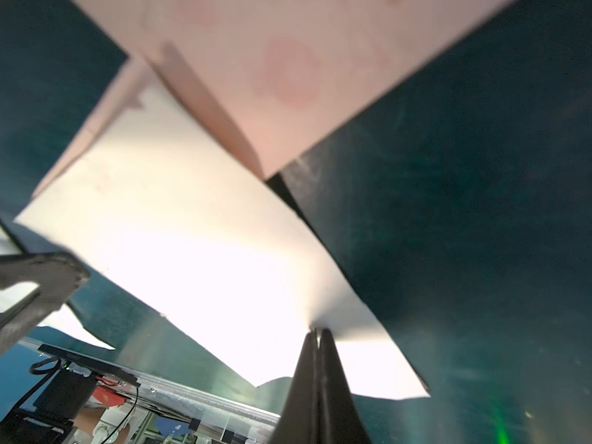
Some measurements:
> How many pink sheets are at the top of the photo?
There is one pink sheet at the top of the photo.
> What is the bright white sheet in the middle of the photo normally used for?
A sheet of paper like this is normally used for writing or printing on.
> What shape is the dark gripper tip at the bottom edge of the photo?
Narrow and tapering to a point
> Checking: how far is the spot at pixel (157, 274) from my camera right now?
around 103mm
